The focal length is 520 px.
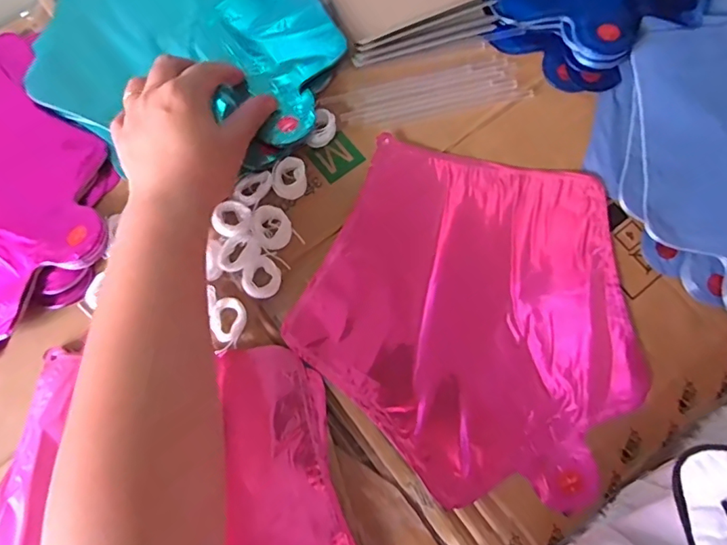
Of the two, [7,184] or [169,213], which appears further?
[7,184]

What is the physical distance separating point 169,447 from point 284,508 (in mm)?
121

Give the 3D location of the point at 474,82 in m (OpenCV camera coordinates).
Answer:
(0.086, -0.148, 0.402)

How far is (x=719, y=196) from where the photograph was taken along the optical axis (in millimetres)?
379

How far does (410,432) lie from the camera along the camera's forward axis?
348mm

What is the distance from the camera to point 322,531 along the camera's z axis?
1.090ft

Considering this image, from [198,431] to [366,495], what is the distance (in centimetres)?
13.7

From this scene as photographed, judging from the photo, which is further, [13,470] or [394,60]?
[394,60]

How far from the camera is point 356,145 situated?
1.300ft

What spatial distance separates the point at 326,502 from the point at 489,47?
0.358m

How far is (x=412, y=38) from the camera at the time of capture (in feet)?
1.367

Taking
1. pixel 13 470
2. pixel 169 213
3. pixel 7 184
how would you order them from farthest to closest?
pixel 7 184 → pixel 13 470 → pixel 169 213

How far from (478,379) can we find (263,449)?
0.488ft

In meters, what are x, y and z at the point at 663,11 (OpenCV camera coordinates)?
(0.237, -0.206, 0.406)

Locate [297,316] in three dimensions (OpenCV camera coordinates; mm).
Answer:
(-46, 30, 366)

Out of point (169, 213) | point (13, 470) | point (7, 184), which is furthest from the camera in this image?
point (7, 184)

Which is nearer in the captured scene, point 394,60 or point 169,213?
point 169,213

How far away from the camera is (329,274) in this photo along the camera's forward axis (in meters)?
0.371

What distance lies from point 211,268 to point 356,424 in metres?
0.146

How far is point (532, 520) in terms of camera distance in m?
0.342

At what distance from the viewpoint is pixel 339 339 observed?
36.2cm

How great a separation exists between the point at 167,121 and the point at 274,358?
16.7 centimetres

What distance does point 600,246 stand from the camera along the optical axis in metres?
0.370
